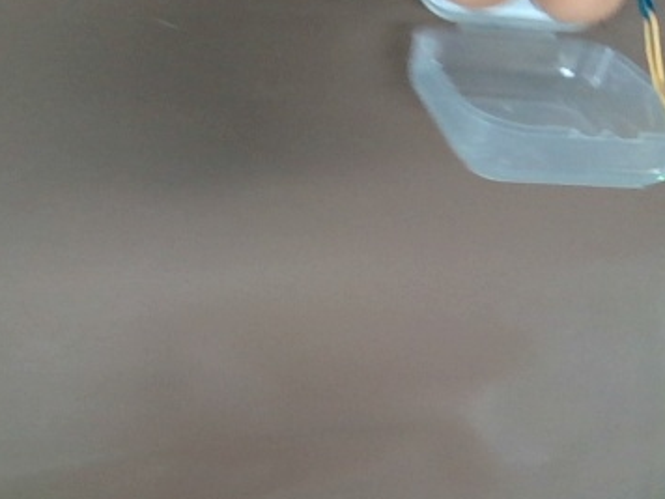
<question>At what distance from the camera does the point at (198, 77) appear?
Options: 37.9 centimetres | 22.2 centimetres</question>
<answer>37.9 centimetres</answer>
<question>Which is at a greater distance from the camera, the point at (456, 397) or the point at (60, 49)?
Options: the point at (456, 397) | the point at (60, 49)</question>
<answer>the point at (456, 397)</answer>
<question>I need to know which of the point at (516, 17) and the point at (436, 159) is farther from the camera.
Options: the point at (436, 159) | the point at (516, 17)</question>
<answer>the point at (436, 159)</answer>
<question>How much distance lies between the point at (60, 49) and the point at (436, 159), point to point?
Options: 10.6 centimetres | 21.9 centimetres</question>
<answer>21.9 centimetres</answer>
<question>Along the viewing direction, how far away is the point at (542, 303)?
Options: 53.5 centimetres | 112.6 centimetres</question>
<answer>53.5 centimetres</answer>
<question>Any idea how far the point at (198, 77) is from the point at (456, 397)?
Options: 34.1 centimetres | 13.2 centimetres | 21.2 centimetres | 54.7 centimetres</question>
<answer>34.1 centimetres</answer>
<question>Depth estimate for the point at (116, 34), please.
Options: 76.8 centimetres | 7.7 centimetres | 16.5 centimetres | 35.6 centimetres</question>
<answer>35.6 centimetres</answer>
